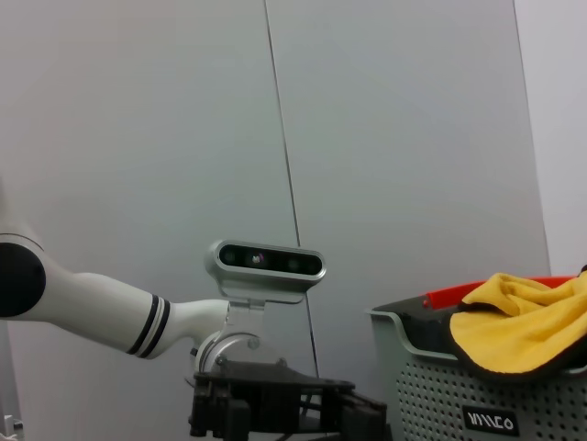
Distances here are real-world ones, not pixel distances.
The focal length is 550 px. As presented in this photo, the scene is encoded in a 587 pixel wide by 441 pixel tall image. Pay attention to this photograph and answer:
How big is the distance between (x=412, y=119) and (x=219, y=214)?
325 millimetres

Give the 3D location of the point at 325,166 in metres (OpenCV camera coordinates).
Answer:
(0.037, -0.080, 0.804)

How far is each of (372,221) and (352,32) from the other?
0.927ft

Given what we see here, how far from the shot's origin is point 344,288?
0.797 m

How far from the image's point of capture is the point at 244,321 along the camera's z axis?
1.525 feet

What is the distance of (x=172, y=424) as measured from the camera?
2.421 feet

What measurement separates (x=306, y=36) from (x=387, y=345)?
465 millimetres

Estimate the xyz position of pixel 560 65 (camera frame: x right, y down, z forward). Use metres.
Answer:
(0.384, -0.230, 0.826)

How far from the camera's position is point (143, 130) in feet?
2.444

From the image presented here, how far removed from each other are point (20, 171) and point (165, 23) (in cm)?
27.2

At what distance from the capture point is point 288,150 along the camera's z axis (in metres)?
0.793

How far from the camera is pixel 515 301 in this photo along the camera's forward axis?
549 mm

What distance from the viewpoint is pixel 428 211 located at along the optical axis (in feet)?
2.744

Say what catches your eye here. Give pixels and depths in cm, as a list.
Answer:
- box (432,387): 54.5 cm

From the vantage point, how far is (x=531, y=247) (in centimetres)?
87.3

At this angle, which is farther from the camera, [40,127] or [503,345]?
[40,127]

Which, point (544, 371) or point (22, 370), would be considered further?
point (22, 370)
